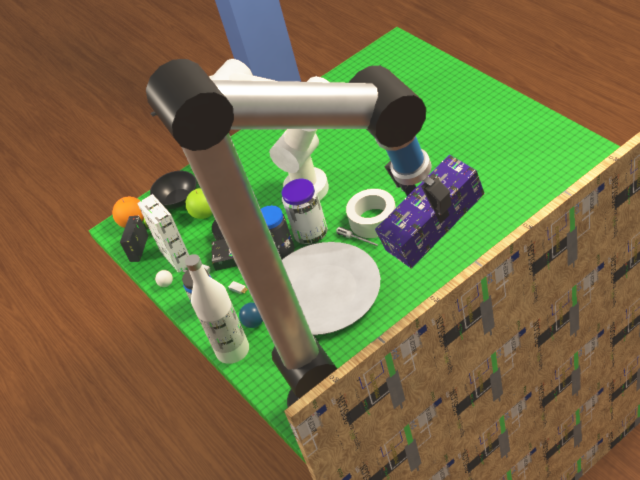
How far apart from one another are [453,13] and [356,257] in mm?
2476

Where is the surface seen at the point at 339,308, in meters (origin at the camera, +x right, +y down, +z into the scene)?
(0.043, 0.152, 2.178)

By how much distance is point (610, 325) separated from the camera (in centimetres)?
240.9

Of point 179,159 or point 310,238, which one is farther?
point 179,159

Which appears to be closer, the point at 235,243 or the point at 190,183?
the point at 235,243

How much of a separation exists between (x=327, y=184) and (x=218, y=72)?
381 mm

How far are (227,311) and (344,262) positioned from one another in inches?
13.69

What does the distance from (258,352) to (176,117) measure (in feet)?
2.909

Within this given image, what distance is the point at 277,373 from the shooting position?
209.7cm

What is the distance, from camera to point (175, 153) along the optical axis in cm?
416.2

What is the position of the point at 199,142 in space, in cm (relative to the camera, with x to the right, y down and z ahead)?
(-17.3, -14.0, 141.0)

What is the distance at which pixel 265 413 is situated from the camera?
6.673 feet

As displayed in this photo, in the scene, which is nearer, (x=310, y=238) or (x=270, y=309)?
(x=270, y=309)

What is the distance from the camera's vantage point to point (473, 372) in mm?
2095

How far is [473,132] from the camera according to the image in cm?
248.3

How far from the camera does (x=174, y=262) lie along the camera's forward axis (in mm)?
2334

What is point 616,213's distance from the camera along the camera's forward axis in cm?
213.7
